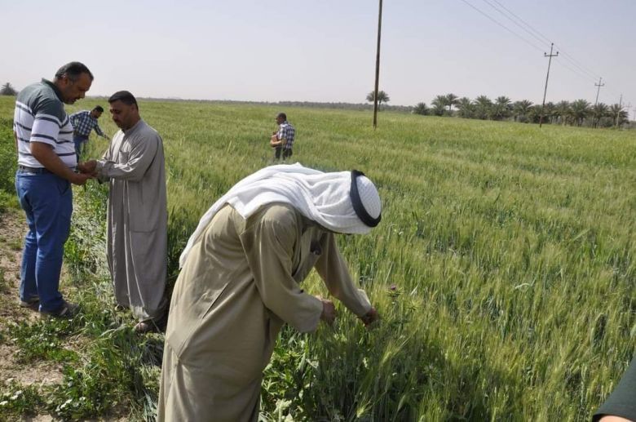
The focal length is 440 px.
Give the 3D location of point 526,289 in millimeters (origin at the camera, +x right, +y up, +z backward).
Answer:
(1350, -507, -2838)

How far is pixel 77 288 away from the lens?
374cm

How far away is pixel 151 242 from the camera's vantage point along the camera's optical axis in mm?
3105

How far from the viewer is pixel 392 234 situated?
3.80 meters

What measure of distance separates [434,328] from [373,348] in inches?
13.5

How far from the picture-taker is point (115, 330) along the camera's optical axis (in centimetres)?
280

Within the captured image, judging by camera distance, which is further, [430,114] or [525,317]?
[430,114]

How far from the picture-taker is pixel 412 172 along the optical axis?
8.32 meters

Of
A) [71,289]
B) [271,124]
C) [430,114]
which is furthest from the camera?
[430,114]

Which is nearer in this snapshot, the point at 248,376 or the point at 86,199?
the point at 248,376

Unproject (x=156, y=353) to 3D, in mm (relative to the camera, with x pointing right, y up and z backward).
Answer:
(-1057, -926, -2859)

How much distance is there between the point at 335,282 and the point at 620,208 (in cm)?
560

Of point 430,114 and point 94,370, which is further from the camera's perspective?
point 430,114

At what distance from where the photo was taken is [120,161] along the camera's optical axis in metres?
3.12

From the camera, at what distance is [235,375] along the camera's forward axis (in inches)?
67.5

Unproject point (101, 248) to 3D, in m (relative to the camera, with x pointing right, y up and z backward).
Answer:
(-1.97, -0.34, -3.97)

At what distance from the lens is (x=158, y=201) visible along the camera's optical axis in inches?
123

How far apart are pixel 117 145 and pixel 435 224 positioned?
3032mm

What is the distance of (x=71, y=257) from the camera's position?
403cm

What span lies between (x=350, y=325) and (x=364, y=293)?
0.17 meters

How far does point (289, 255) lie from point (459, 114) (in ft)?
259

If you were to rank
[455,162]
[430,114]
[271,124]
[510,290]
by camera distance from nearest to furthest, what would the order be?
[510,290] < [455,162] < [271,124] < [430,114]

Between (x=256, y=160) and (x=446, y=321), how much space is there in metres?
7.46
